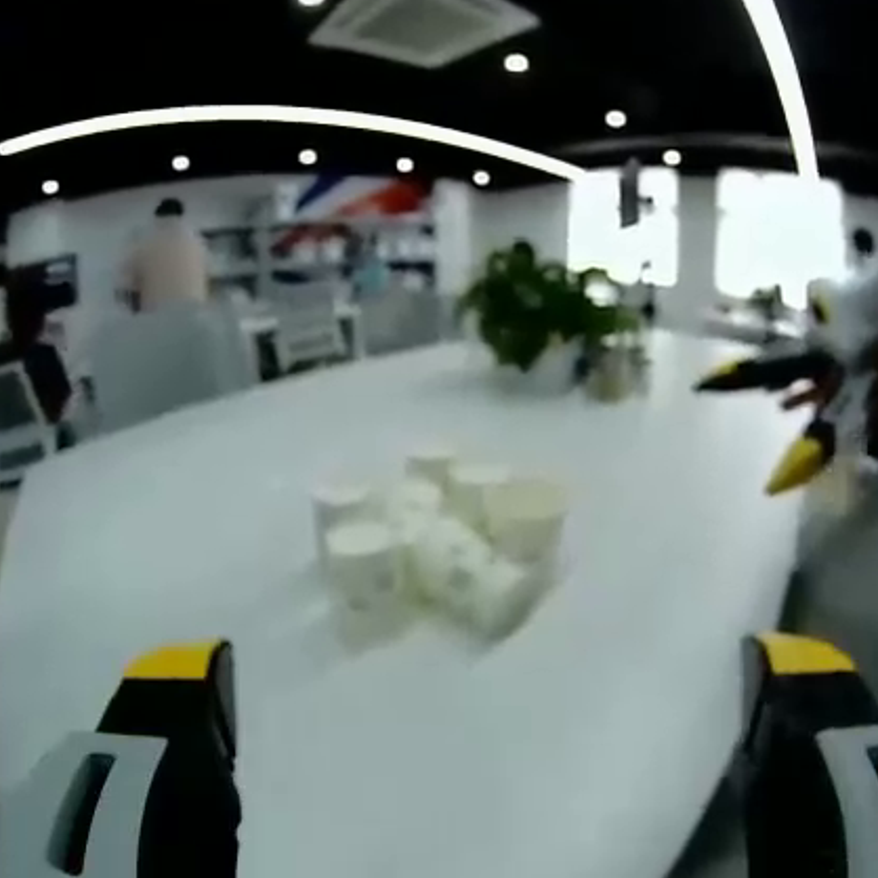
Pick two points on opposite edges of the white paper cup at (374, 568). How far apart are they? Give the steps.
Real size ≈ 5.4 cm
Edge pixels: (328, 568), (402, 568)
Apparent size = 402 - 328 = 74 px
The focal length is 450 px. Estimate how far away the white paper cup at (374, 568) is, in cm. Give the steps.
Distance from the camera = focal length * real size / apparent size = 450 * 5.4 / 74 = 32.8 cm
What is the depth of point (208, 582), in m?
0.38
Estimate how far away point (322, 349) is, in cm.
285.5
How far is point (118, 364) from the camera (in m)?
0.83
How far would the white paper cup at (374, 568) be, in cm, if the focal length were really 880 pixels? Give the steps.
Distance from the camera = focal length * real size / apparent size = 880 * 5.4 / 74 = 64.2 cm
